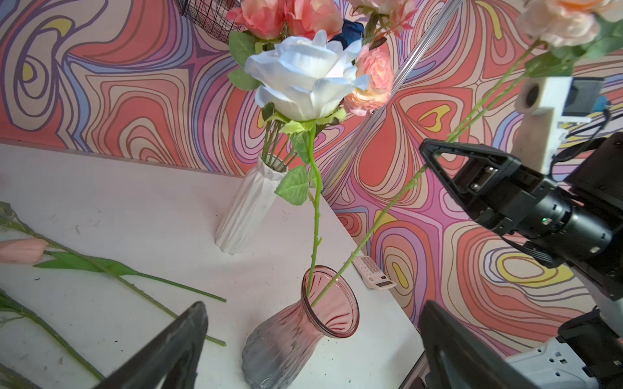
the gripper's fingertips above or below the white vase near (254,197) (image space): below
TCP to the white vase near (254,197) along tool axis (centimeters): 34
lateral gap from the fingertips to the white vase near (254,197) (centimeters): 12 to the left
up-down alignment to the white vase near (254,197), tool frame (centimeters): 13 down
